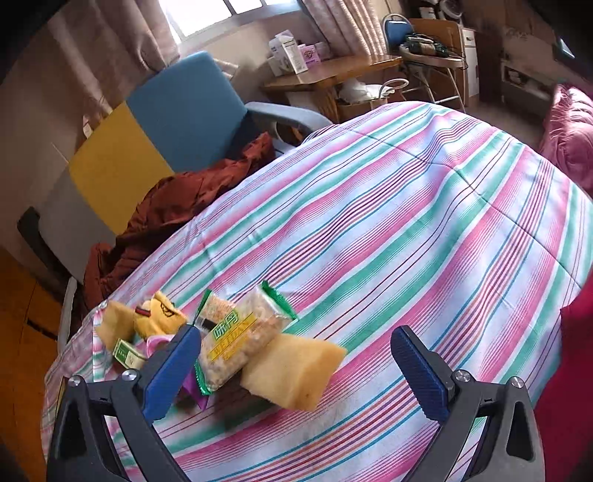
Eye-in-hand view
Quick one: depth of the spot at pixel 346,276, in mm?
221 mm

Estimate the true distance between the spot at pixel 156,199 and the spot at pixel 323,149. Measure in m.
0.395 m

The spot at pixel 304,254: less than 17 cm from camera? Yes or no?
no

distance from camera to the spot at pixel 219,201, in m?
0.383 m

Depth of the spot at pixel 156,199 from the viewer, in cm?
45.8 cm

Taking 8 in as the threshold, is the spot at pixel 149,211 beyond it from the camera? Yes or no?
yes

